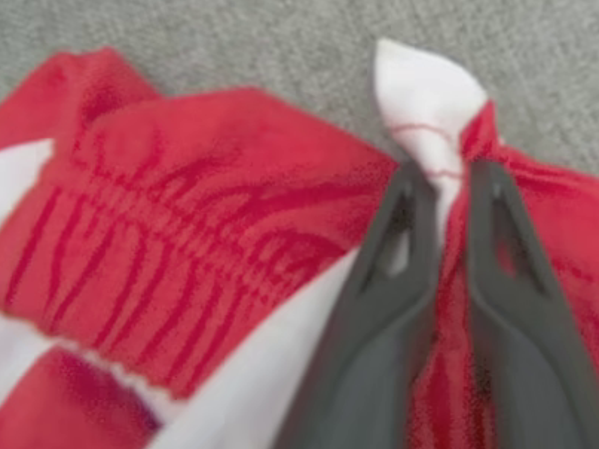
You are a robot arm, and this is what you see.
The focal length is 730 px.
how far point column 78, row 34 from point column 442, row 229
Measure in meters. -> 0.059
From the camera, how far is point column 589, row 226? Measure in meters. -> 0.088
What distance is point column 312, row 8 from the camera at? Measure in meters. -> 0.102
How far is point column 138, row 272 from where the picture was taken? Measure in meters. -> 0.096
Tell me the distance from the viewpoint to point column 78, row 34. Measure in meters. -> 0.109
